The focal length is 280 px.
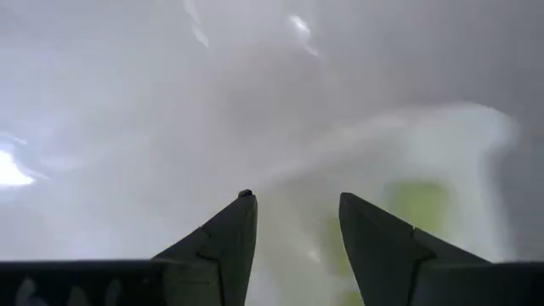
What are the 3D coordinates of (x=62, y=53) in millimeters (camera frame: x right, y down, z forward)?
(-156, -75, 200)

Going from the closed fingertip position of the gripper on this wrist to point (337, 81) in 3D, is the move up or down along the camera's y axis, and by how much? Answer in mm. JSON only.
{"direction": "up", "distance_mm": 74}

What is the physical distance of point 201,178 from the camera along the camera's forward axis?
0.223 meters

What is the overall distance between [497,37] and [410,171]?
11.2 cm

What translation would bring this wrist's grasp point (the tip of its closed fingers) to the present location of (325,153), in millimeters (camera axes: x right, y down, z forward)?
(30, -21, 106)

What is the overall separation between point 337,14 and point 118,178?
210mm

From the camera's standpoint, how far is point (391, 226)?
75mm

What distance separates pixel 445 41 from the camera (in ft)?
0.638

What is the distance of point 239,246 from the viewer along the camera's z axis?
2.89 inches

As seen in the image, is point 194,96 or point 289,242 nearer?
point 194,96

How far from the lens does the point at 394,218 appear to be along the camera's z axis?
8.0 cm

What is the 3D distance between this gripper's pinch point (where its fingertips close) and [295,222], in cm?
12.8

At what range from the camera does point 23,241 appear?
0.239m

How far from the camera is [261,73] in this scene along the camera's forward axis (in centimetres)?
20.2

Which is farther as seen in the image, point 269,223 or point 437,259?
point 269,223

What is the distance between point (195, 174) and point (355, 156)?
128mm

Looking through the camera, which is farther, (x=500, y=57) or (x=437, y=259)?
(x=500, y=57)

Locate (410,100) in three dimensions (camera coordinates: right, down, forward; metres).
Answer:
(0.102, -0.041, 0.205)

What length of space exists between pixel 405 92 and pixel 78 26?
0.243 meters

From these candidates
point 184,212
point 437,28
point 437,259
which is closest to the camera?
point 437,259

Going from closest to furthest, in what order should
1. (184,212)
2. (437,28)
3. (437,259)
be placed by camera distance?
(437,259) < (437,28) < (184,212)

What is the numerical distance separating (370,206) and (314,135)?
125 mm

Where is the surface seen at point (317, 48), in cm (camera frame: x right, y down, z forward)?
(3.1, -7.7, 19.7)

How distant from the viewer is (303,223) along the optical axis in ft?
0.761

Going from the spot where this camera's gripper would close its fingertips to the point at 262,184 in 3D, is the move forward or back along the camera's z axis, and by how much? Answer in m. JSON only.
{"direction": "forward", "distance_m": 0.114}

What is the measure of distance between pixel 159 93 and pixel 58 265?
19.1 centimetres

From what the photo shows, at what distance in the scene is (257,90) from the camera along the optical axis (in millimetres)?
205
